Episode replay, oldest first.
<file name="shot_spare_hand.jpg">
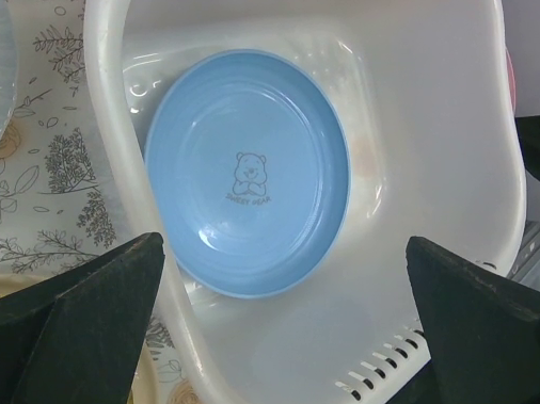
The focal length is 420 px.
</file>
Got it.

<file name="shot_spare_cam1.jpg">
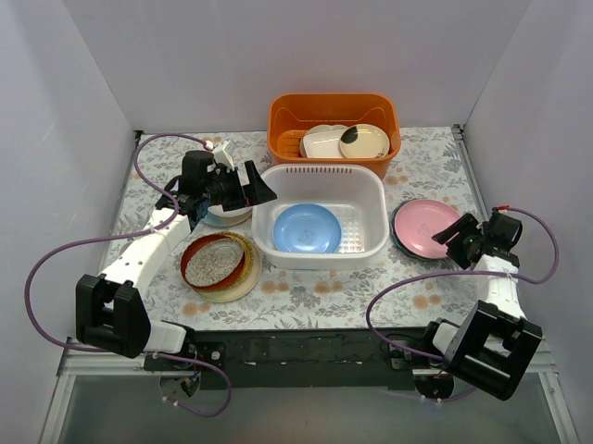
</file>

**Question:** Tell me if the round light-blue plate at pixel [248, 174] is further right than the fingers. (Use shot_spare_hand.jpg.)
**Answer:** Nope.

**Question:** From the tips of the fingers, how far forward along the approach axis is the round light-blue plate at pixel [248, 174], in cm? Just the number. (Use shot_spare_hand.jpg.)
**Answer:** 15.7

